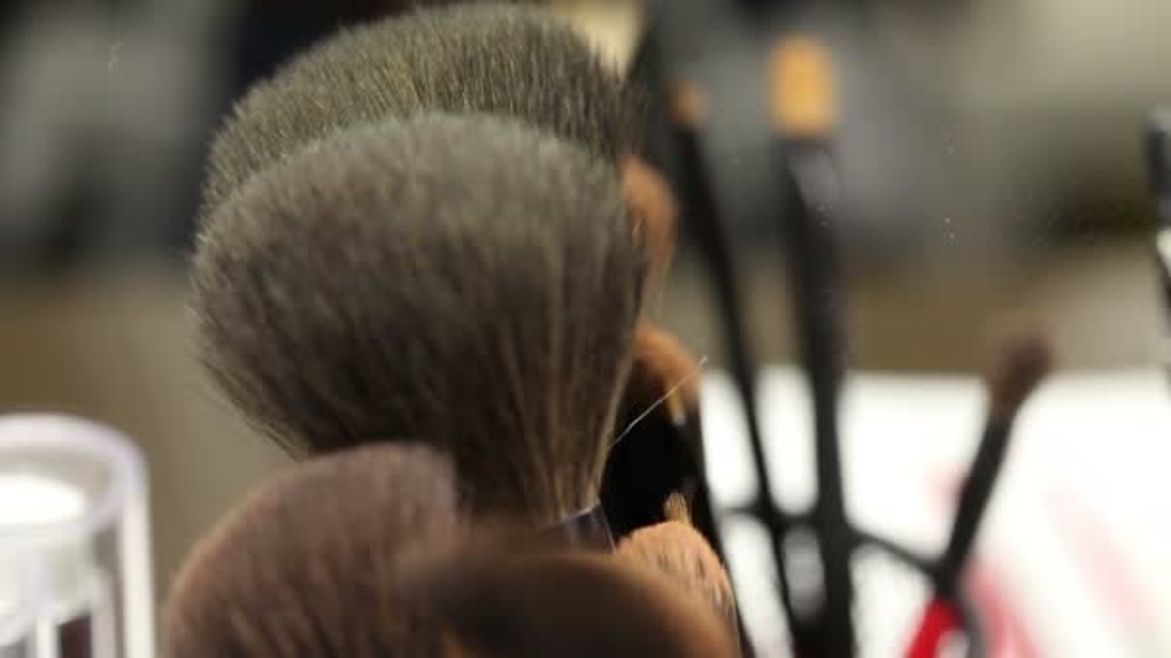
How big is the brush tip at (802,87) along its longest side?
Answer: 1.6 cm
What's the camera's distance to the fan-shaped makeup brush at (432,304)?
A: 37.9 cm
B: 13.8 cm
C: 22.9 cm
D: 8.4 cm
Answer: C
Any idea how wide the brush tip at (802,87) is?
Answer: 1.0 cm
Not the length, the width: how wide is the fan-shaped makeup brush at (432,304)?
A: 5.1 cm
B: 2.7 cm
Answer: A
